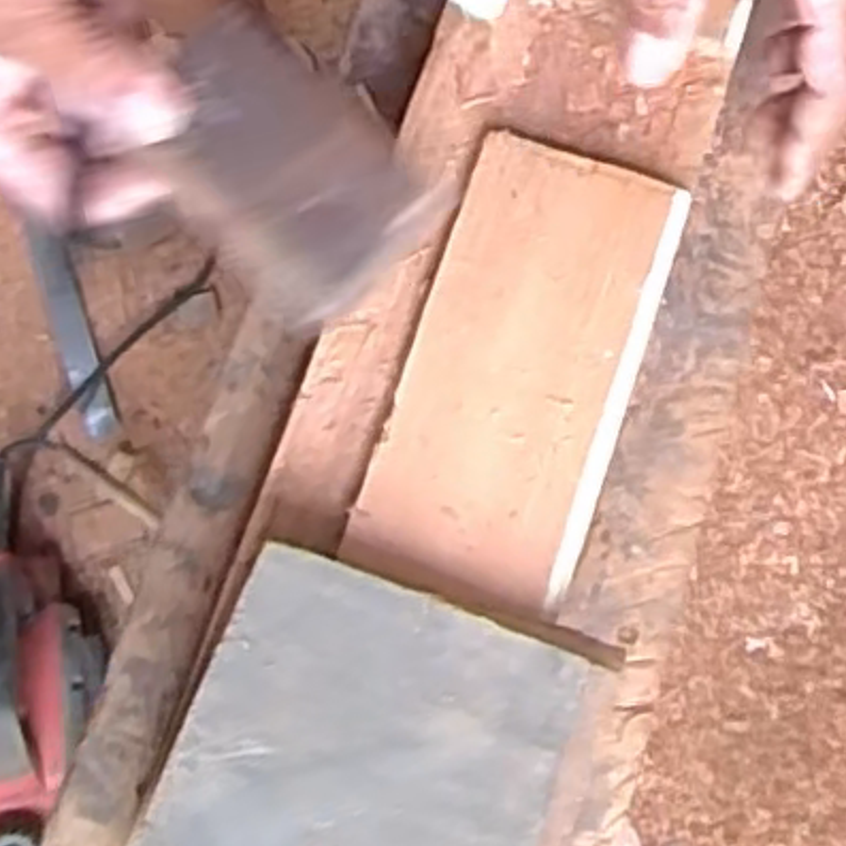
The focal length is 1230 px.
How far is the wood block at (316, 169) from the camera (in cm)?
38.5
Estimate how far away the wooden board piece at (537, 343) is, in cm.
40.4
